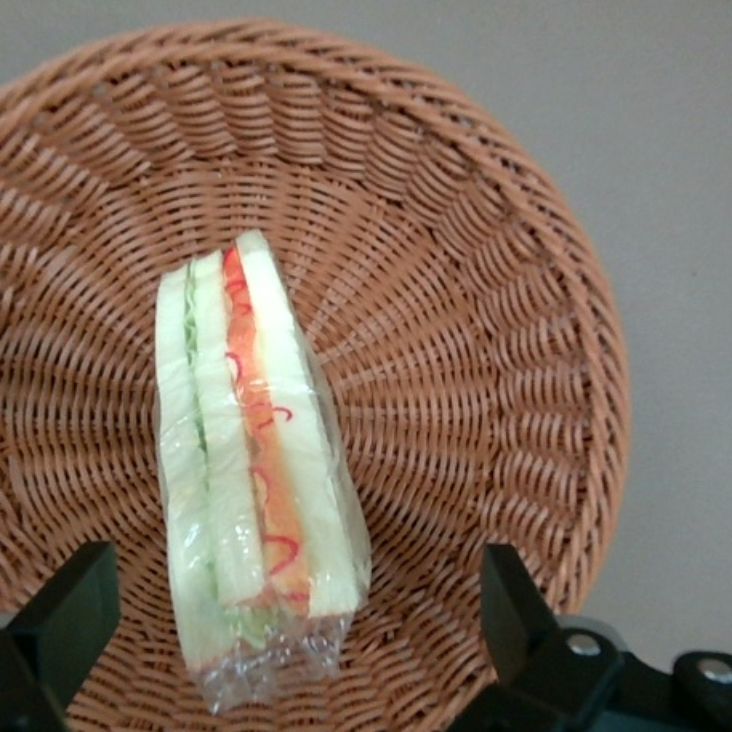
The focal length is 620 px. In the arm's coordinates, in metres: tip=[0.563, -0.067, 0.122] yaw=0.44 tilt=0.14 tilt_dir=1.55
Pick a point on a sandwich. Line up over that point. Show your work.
Sandwich: pixel (255, 470)
Going straight down, the gripper lands at: (304, 555)
Error right in the picture ≈ -0.014 m
Error up in the picture ≈ 0.020 m
Picture right, in the arm's axes = (cos(yaw), sin(yaw)) = (cos(0.44), sin(0.44)) = (0.905, 0.426)
Picture up, in the arm's axes = (-sin(yaw), cos(yaw)) = (-0.426, 0.905)
Move = error right · picture right + error up · picture up = -0.014 · (0.905, 0.426) + 0.020 · (-0.426, 0.905) = (-0.021, 0.012) m
New position = tip + move = (0.563, -0.067) + (-0.021, 0.012) = (0.542, -0.055) m
Length of the move = √((-0.021)² + 0.012²) = 0.024 m
Lined up to begin with (within 0.02 m)? 0.024 ≥ 0.02, so no
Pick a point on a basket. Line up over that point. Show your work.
Basket: pixel (476, 316)
Going straight down, the gripper lands at: (304, 555)
Error right in the picture ≈ 0.075 m
Error up in the picture ≈ 0.064 m
Picture right, in the arm's axes = (cos(yaw), sin(yaw)) = (cos(0.44), sin(0.44)) = (0.905, 0.426)
Picture up, in the arm's axes = (-sin(yaw), cos(yaw)) = (-0.426, 0.905)
Move = error right · picture right + error up · picture up = 0.075 · (0.905, 0.426) + 0.064 · (-0.426, 0.905) = (0.041, 0.090) m
New position = tip + move = (0.563, -0.067) + (0.041, 0.090) = (0.604, 0.023) m
Length of the move = √(0.041² + 0.090²) = 0.099 m
Lined up to begin with (within 0.02 m)? 0.099 ≥ 0.02, so no
